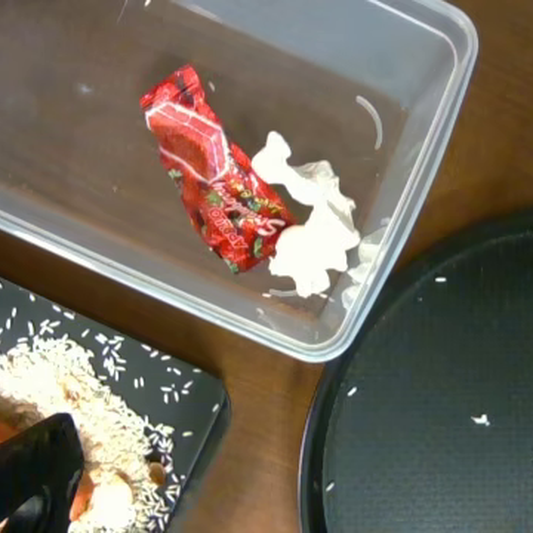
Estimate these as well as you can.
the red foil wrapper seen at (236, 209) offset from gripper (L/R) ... 0.053 m left
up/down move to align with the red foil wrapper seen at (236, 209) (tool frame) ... 0.032 m down
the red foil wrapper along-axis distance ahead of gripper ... 0.227 m
